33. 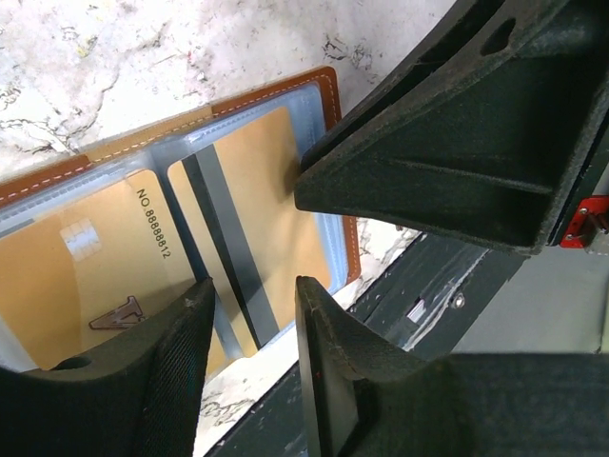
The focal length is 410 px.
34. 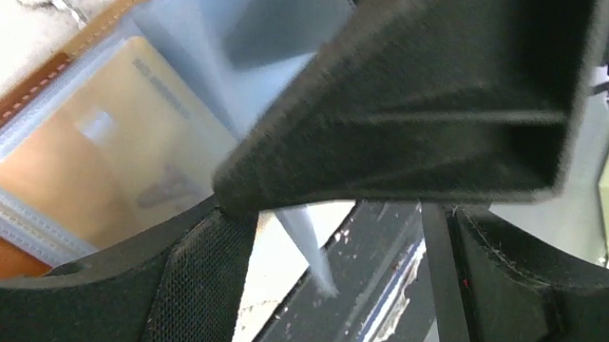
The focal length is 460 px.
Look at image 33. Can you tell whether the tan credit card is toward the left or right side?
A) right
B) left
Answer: B) left
